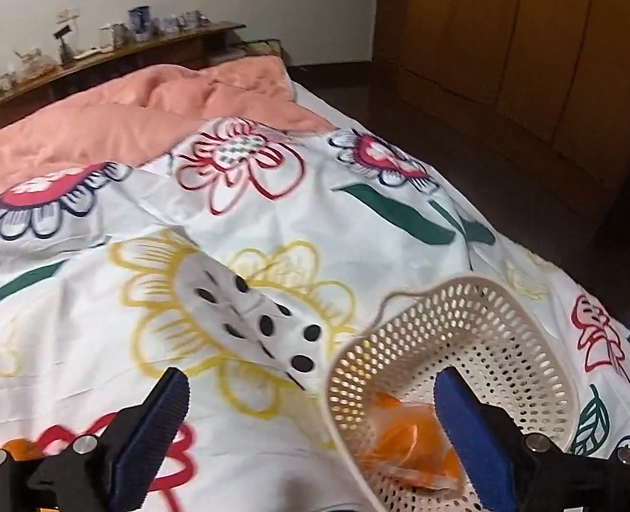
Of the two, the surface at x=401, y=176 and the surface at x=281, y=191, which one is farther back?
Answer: The surface at x=401, y=176.
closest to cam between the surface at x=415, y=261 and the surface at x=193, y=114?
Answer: The surface at x=415, y=261.
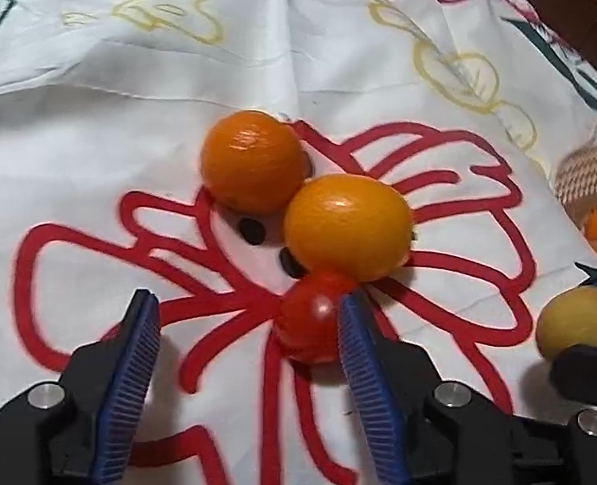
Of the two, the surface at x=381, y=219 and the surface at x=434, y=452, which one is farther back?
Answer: The surface at x=381, y=219.
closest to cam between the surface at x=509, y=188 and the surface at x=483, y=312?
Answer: The surface at x=483, y=312.
